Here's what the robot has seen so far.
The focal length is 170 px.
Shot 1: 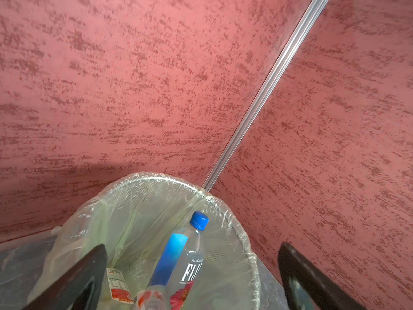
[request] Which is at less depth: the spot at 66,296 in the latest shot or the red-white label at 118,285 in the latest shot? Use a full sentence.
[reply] The spot at 66,296 in the latest shot and the red-white label at 118,285 in the latest shot differ in depth, and the closer of them is the spot at 66,296 in the latest shot.
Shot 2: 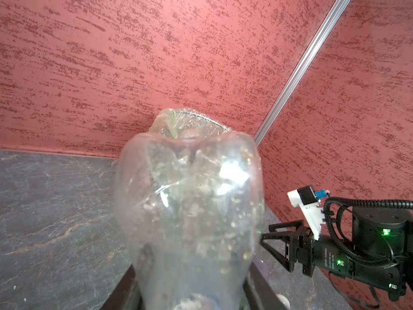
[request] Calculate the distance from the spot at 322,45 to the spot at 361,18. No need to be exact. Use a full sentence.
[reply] The vector from the spot at 322,45 to the spot at 361,18 has a length of 133 millimeters.
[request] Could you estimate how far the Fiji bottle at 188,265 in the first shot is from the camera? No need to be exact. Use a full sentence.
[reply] The range from the camera to the Fiji bottle at 188,265 in the first shot is 247 millimeters.
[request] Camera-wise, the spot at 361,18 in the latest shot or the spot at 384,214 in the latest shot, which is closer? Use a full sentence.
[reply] Of the spot at 361,18 in the latest shot and the spot at 384,214 in the latest shot, the camera is closer to the spot at 384,214 in the latest shot.
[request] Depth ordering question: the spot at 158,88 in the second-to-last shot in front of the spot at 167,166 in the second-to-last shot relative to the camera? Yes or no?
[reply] Yes.
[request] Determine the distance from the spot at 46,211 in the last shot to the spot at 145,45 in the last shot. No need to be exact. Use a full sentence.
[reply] Between the spot at 46,211 in the last shot and the spot at 145,45 in the last shot, the distance is 489 millimeters.
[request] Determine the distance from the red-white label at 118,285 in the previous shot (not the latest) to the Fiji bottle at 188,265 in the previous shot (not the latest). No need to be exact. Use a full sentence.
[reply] The estimated distance from the Fiji bottle at 188,265 in the previous shot (not the latest) to the red-white label at 118,285 in the previous shot (not the latest) is 187 millimeters.
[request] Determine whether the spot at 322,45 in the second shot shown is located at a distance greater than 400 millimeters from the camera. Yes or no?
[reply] Yes.
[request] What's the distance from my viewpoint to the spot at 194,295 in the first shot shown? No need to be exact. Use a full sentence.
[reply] The camera is separated from the spot at 194,295 in the first shot shown by 341 millimeters.
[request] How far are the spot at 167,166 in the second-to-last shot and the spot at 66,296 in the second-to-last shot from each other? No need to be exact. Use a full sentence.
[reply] The 3D distance between the spot at 167,166 in the second-to-last shot and the spot at 66,296 in the second-to-last shot comes to 549 millimeters.
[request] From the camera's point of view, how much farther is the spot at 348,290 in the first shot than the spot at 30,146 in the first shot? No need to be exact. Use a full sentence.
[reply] The range offset of the spot at 348,290 in the first shot beyond the spot at 30,146 in the first shot is 318 millimeters.
